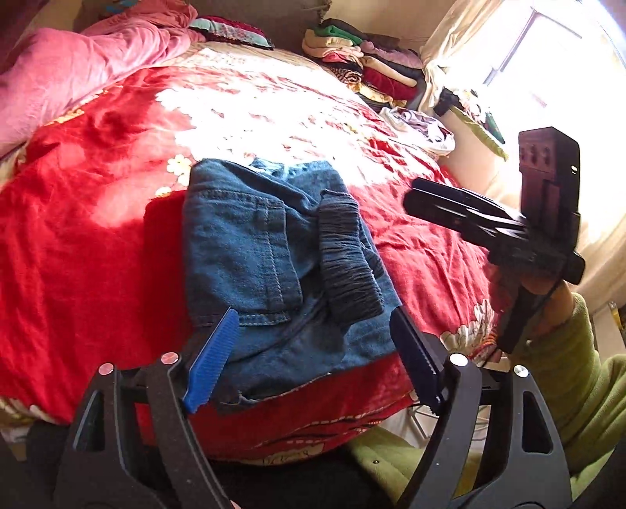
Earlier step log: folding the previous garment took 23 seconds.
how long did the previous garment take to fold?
It took 23 seconds.
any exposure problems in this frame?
Yes, the window at the upper right is blown out.
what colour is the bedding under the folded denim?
It's mostly red, with some pale floral patches.
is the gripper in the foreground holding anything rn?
No, its jaws are open and empty
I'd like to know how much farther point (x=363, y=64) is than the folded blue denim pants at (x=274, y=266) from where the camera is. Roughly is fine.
119 centimetres.
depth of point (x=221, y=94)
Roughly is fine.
37 centimetres.
